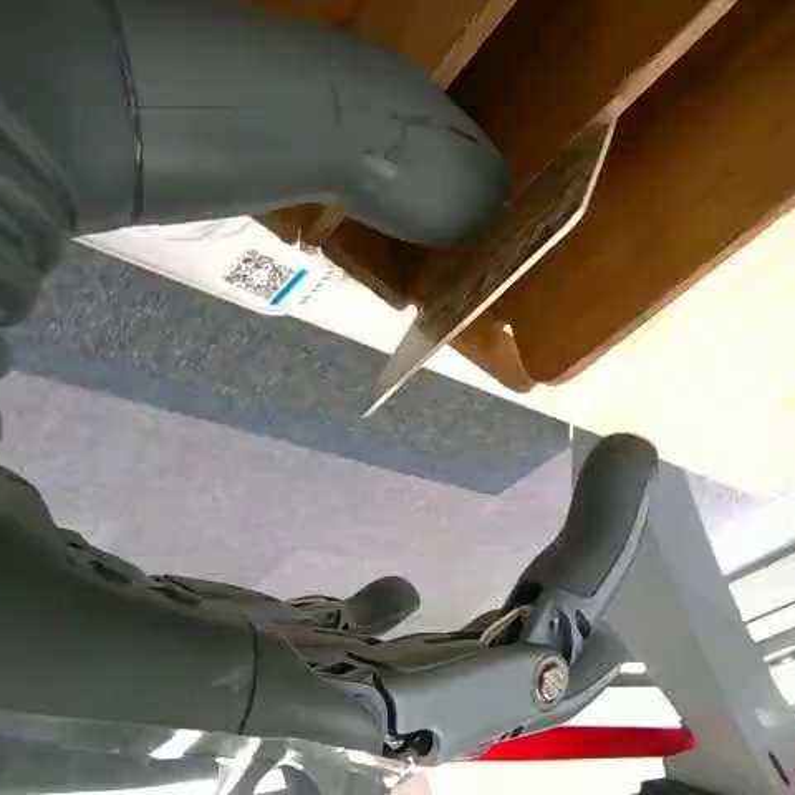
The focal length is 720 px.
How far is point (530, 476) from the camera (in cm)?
213.7
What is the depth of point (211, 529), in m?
2.007
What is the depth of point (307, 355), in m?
1.483
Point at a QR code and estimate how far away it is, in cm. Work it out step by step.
Pixel: (259, 274)
Edges: (235, 264), (283, 285)
Span in pixels = √((283 − 235)² + (285 − 264)²) = 52 px
Physical span ≈ 1.9 cm
Distance from the camera = focal length × physical span / span in pixels = 720 × 1.9 / 52 = 26.3 cm
